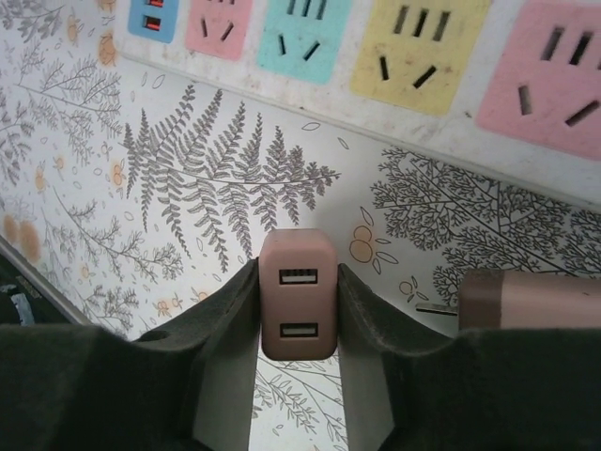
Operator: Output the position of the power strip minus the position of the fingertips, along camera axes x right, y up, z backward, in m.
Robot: (0.036, 0.072, 0.039)
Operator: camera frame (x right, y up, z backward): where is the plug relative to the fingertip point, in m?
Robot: (0.001, -0.008, 0.025)
